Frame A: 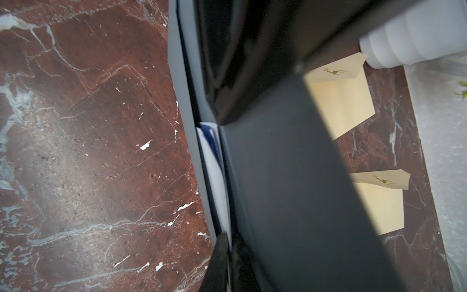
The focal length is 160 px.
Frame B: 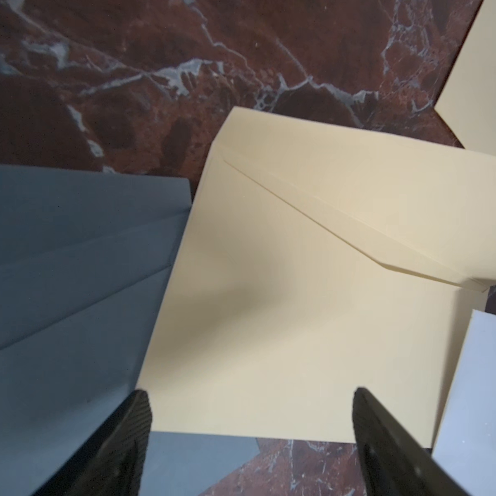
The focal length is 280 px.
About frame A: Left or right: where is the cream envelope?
right
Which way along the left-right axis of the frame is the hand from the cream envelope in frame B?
left
